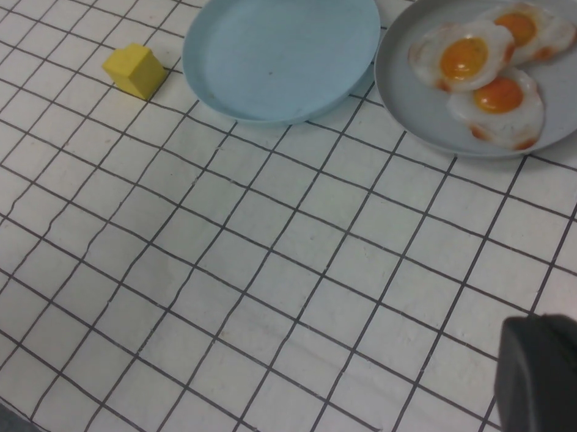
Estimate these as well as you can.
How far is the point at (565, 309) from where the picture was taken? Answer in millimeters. The camera is 370 millimeters from the point at (565, 309).
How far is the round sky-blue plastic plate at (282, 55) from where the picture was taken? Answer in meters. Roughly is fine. Around 0.53 meters.
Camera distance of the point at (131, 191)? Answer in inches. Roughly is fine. I'd estimate 20 inches.
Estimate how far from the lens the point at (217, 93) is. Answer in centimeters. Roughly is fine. It's 53 centimeters away.
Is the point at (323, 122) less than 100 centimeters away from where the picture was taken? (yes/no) Yes
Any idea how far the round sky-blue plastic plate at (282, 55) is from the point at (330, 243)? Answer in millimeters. Straight line: 202 millimeters.
